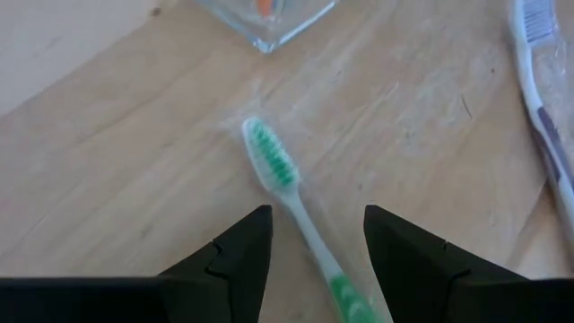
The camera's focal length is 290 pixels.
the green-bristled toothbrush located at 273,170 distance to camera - 4.0in
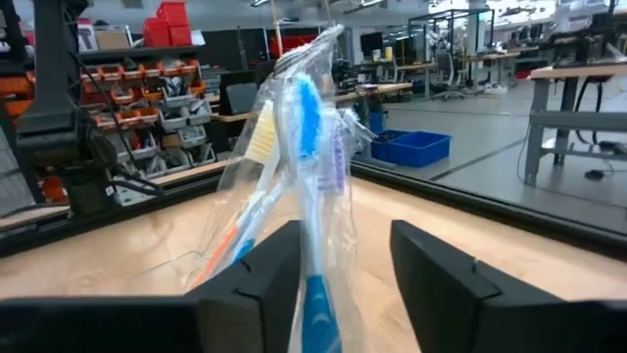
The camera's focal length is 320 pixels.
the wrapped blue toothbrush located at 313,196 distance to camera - 4.2in
